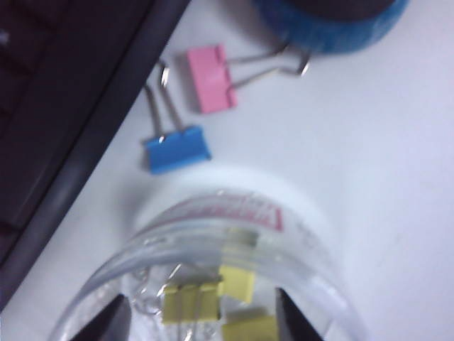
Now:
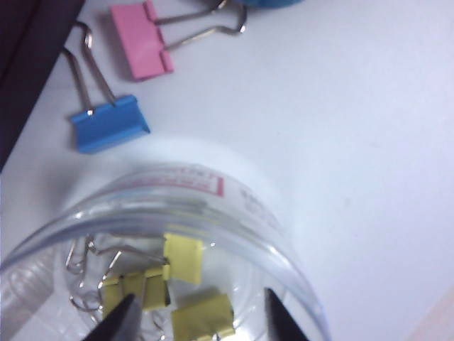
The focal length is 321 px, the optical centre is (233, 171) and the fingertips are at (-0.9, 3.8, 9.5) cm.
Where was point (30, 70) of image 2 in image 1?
[117, 103]
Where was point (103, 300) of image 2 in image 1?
[162, 306]
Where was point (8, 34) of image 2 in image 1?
[101, 74]
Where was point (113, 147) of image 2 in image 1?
[180, 170]
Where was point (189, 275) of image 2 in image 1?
[241, 293]
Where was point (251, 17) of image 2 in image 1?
[313, 60]
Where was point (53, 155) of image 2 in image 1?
[127, 175]
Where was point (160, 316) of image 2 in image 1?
[211, 328]
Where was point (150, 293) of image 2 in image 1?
[203, 306]
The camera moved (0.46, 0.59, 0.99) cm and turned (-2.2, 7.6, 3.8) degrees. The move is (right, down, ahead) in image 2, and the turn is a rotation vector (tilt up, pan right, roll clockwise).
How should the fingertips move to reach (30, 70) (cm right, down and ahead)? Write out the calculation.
Same point in image 1: (117, 103)
Lens distortion: small
Without the rotation = (117, 103) rotated by (2.2, -7.6, -3.8) degrees = (60, 95)
Shift in x = 60 - 30 = 30 px
Pixels from centre = 60 - 233 = -173 px
Depth = (focal length * move right - pixels from centre * move ahead) / shift = (321 * 0.46 - (-173) * 0.99) / 30 = (147.66 - (-171.27)) / 30 = 318.93 / 30 = 10.6 cm
Right of the camera = (x - centre x) * depth / focal length = (30 - 233) * 10.6 / 321 = -6.7 cm
Down from the camera = (y - centre y) * depth / focal length = (70 - 171) * 10.6 / 321 = -3.3 cm
Offset = (right, down, depth) - fingertips = (-6.7, -3.3, 10.6) - (-0.9, 3.8, 9.5) = (-5.8, -7.1, 1.1) cm
Would the fingertips close on that exact spot? no
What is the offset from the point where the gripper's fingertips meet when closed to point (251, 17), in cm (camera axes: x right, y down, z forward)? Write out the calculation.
Same point in image 1: (313, 60)
Lens distortion: small
Without the rotation = (313, 60) rotated by (2.2, -7.6, -3.8) degrees = (262, 45)
Shift in y = 45 - 17 = 28 px
Pixels from centre = 45 - 171 = -126 px
Depth = (focal length * move down - pixels from centre * move ahead) / shift = (321 * 0.59 - (-126) * 0.99) / 28 = (189.39 - (-124.74)) / 28 = 314.13 / 28 = 11.2 cm
Right of the camera = (x - centre x) * depth / focal length = (251 - 233) * 11.2 / 321 = 0.6 cm
Down from the camera = (y - centre y) * depth / focal length = (17 - 171) * 11.2 / 321 = -5.4 cm
Offset = (right, down, depth) - fingertips = (0.6, -5.4, 11.2) - (-0.9, 3.8, 9.5) = (1.5, -9.2, 1.7) cm
Would the fingertips close on that exact spot? no
